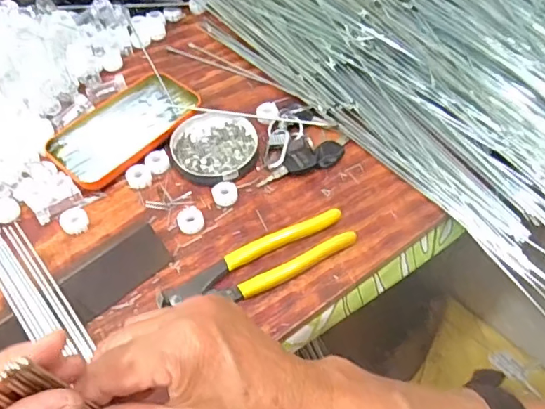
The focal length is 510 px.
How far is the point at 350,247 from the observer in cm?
42.8

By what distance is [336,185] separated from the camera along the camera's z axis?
0.47 meters

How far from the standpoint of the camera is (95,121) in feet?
1.67

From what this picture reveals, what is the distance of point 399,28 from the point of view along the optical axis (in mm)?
526

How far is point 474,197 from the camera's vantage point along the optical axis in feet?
1.48

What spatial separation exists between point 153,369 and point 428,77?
1.278 feet

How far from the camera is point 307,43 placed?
1.817 feet

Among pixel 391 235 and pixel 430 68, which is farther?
pixel 430 68

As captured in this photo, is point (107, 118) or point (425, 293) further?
point (425, 293)

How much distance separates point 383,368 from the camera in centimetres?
110.6

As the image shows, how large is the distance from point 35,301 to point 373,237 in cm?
26.9

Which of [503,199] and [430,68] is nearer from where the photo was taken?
[503,199]

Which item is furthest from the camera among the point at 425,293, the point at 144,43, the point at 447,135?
the point at 425,293

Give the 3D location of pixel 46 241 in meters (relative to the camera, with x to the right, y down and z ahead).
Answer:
(-0.193, 0.032, 0.442)

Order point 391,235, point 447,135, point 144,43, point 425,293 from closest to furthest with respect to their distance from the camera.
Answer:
point 391,235 < point 447,135 < point 144,43 < point 425,293

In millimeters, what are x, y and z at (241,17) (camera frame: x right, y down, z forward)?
(-36, -218, 591)

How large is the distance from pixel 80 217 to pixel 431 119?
336 mm

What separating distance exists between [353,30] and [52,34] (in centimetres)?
31.6

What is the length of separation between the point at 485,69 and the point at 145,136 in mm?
341

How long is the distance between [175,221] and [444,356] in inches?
29.27

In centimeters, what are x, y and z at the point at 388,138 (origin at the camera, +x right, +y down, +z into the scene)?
(11.3, -6.4, 48.7)

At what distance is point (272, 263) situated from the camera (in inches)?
16.74

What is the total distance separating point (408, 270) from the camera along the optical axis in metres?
0.45
